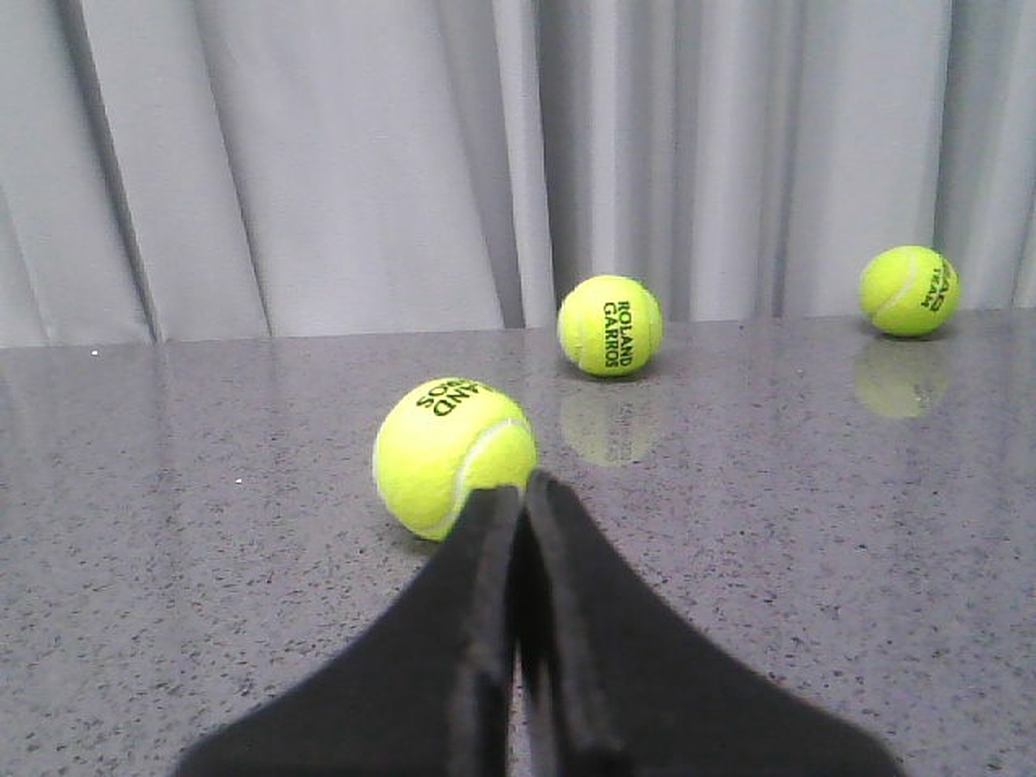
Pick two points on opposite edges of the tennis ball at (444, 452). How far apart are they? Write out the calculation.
Real span ≈ 6.6 cm
Edges: (380, 493), (519, 407)
Span in pixels = √((519 − 380)² + (493 − 407)²) = 163 px
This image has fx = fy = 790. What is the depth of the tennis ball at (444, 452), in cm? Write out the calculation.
Depth = focal length × real span ÷ span in pixels = 790 × 6.6 ÷ 163 = 32.0 cm
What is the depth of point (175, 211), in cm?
63.4
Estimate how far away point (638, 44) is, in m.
0.622
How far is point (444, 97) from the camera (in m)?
0.615
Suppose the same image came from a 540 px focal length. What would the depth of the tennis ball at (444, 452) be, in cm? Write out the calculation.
Depth = focal length × real span ÷ span in pixels = 540 × 6.6 ÷ 163 = 21.9 cm
